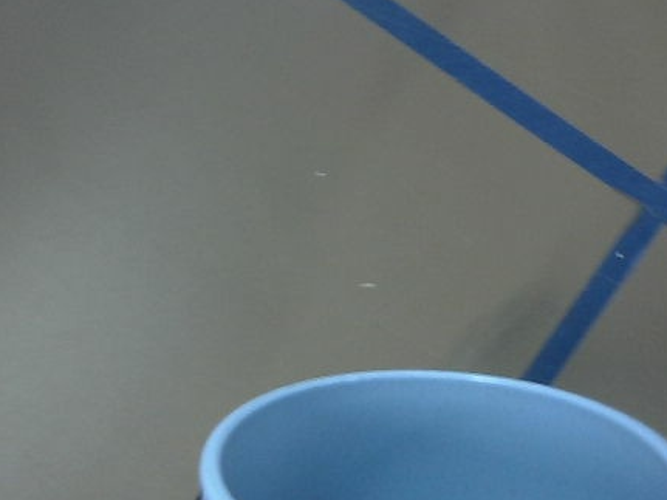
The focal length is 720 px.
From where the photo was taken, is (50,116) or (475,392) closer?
(475,392)

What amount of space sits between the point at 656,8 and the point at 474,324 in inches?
4.88

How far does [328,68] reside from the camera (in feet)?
0.794

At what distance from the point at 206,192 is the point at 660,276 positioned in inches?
6.19

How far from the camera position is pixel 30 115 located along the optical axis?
24.6 cm

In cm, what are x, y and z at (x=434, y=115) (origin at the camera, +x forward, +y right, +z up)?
(24.2, 3.4, 4.6)

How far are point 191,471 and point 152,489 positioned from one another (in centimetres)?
1.5

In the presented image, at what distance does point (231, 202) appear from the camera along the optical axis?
9.63 inches

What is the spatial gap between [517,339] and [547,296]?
0.018 meters

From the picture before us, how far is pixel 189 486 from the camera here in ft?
0.816

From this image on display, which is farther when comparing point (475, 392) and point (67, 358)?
point (67, 358)

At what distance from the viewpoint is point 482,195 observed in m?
0.242

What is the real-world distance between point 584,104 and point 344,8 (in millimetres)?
87

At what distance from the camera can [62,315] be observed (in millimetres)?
248

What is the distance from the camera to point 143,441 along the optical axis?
0.816ft

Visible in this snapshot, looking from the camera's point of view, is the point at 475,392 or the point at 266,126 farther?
the point at 266,126

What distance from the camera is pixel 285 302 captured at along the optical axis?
0.806 feet

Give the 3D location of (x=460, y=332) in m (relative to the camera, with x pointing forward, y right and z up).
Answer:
(0.244, 0.043, -0.028)

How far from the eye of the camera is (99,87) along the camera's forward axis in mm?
245

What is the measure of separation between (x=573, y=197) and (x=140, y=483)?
177mm

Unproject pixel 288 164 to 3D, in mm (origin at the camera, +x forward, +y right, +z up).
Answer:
(244, -15, 29)
